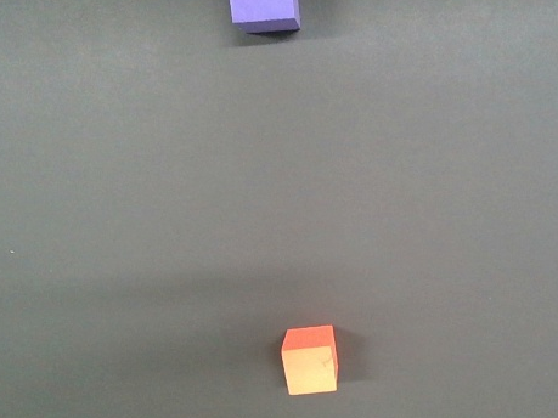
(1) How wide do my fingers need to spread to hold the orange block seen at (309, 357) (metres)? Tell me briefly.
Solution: Somewhere near 0.063 metres.
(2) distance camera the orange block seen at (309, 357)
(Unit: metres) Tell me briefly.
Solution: Around 0.561 metres.
